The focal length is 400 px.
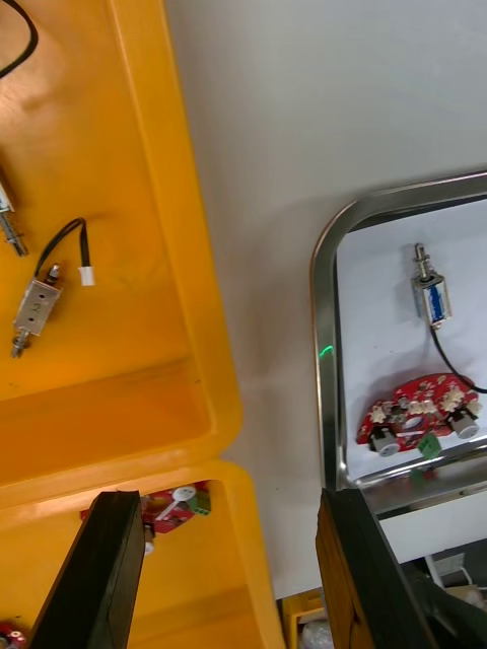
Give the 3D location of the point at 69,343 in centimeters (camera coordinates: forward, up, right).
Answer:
(23.2, -1.7, -9.6)

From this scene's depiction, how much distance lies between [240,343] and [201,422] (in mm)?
69

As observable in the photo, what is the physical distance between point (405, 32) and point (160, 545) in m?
0.382

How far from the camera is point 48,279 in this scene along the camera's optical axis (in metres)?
0.205

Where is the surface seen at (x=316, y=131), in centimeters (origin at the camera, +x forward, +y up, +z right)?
(20.6, 9.5, 4.3)

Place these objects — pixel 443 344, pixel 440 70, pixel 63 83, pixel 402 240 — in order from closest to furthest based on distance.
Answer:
pixel 63 83
pixel 440 70
pixel 402 240
pixel 443 344

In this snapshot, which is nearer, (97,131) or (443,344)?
(97,131)

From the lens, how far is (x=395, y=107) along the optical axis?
20.7cm

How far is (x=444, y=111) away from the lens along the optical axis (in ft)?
0.695

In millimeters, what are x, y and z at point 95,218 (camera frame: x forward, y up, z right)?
(203, 49, -71)

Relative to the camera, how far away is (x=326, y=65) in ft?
0.633

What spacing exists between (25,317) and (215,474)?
0.418ft

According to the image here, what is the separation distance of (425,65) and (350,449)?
0.258 meters

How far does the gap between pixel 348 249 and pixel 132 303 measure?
129 millimetres

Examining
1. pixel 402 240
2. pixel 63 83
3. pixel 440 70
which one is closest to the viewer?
pixel 63 83

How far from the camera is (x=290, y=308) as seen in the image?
251 mm

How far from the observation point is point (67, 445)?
204mm

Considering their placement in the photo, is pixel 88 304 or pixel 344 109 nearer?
pixel 344 109

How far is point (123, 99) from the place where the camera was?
0.182 m

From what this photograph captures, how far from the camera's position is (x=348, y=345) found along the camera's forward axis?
26.4 centimetres

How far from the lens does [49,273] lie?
0.664 ft

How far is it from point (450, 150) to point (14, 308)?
25.8 cm

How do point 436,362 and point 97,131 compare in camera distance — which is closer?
point 97,131
